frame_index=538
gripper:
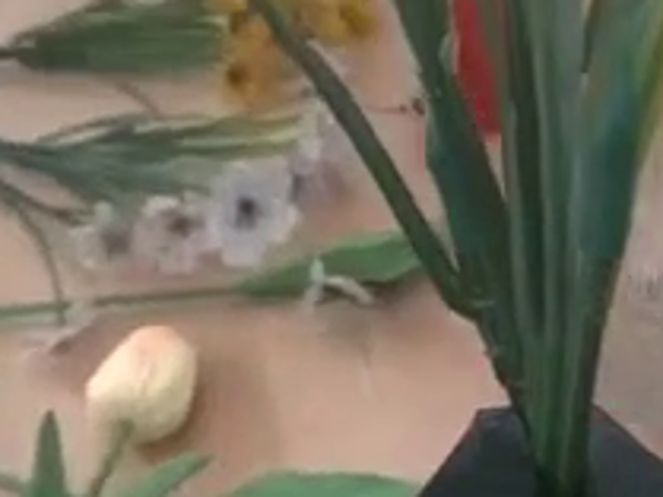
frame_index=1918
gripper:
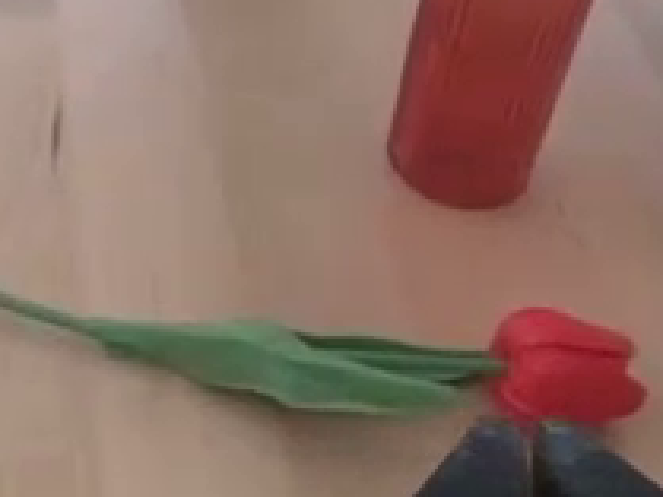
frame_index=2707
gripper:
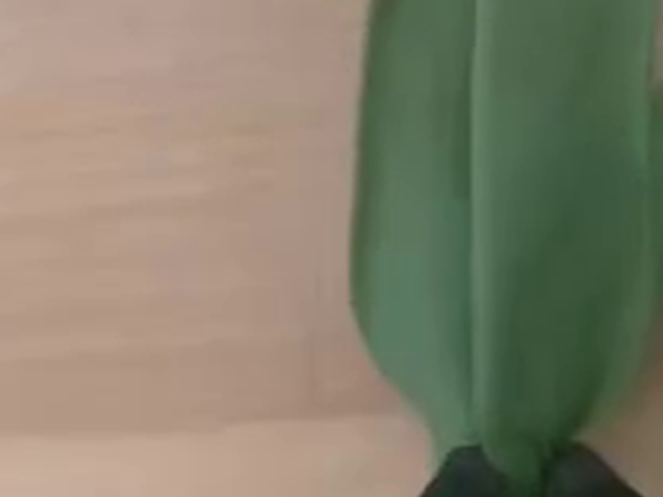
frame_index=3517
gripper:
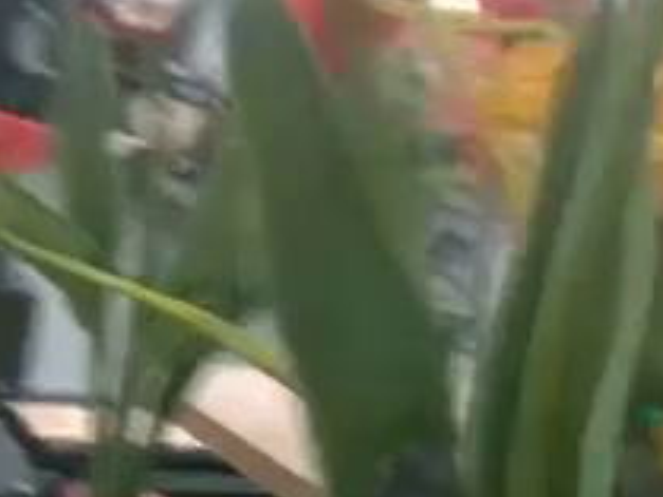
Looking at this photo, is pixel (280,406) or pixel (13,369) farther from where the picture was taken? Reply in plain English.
Out of pixel (280,406) and pixel (13,369), the one further from the camera is pixel (13,369).
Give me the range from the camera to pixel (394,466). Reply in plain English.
Relative to the camera, pixel (394,466) sits at a depth of 3.7in.
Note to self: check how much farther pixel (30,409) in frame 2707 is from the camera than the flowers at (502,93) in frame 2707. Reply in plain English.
The extra depth of pixel (30,409) in frame 2707 over the flowers at (502,93) in frame 2707 is 0.9in.
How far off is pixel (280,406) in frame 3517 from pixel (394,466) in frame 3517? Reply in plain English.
The estimated distance from pixel (280,406) in frame 3517 to pixel (394,466) in frame 3517 is 12.9in.
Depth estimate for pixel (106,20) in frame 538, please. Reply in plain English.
Looking through the camera, pixel (106,20) in frame 538 is about 21.5in away.
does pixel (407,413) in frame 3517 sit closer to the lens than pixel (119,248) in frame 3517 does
Yes
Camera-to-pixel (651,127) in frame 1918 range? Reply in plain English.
Pixel (651,127) in frame 1918 lies at roughly 15.6in from the camera.
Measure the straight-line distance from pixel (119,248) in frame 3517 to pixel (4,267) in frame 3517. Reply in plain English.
Going straight from pixel (119,248) in frame 3517 to pixel (4,267) in frame 3517 covers 11.5in.
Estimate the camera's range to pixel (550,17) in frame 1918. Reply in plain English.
As far as I can tell, pixel (550,17) in frame 1918 is 11.7in from the camera.
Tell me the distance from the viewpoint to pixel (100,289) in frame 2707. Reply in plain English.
The z-distance from the camera to pixel (100,289) in frame 2707 is 5.5in.
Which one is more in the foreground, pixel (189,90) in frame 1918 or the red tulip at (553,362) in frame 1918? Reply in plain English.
Comparing pixel (189,90) in frame 1918 and the red tulip at (553,362) in frame 1918, the smaller distance from the camera belongs to the red tulip at (553,362) in frame 1918.
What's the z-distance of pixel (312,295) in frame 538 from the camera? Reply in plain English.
Pixel (312,295) in frame 538 appears at a camera distance of 15.3in.
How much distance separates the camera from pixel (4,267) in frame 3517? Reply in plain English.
From the lens, pixel (4,267) in frame 3517 is about 22.3in away.
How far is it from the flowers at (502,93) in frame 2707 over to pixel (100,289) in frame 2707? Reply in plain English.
The Euclidean distance from the flowers at (502,93) in frame 2707 to pixel (100,289) in frame 2707 measures 2.3in.
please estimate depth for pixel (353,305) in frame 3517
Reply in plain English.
The depth at pixel (353,305) in frame 3517 is 4.0in.
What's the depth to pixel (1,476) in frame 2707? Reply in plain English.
Pixel (1,476) in frame 2707 sits 5.6in from the camera.
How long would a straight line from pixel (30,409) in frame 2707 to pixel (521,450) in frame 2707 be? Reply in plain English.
The Euclidean distance from pixel (30,409) in frame 2707 to pixel (521,450) in frame 2707 measures 2.9in.
